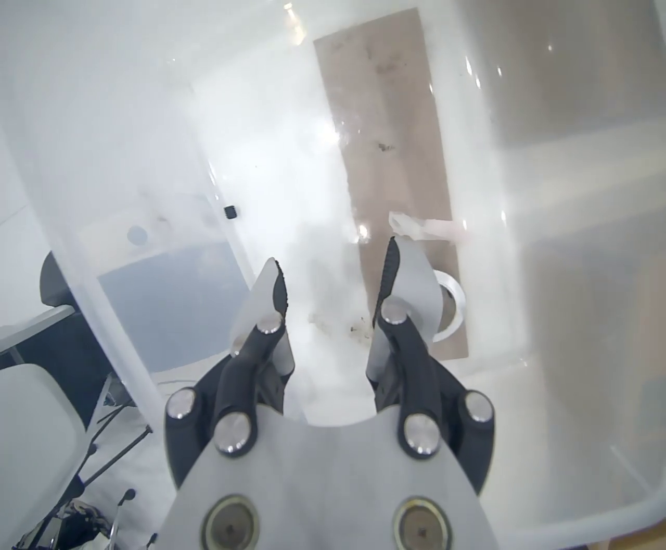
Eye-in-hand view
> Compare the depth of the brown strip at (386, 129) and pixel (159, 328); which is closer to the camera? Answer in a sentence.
Of the brown strip at (386, 129) and pixel (159, 328), the lower depth value goes to the brown strip at (386, 129).
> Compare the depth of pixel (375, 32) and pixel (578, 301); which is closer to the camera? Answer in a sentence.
Of pixel (375, 32) and pixel (578, 301), the lower depth value goes to pixel (375, 32).
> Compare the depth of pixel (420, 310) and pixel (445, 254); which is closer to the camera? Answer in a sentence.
Of pixel (420, 310) and pixel (445, 254), the lower depth value goes to pixel (420, 310).
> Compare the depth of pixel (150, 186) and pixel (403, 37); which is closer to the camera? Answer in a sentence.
Of pixel (150, 186) and pixel (403, 37), the lower depth value goes to pixel (403, 37).
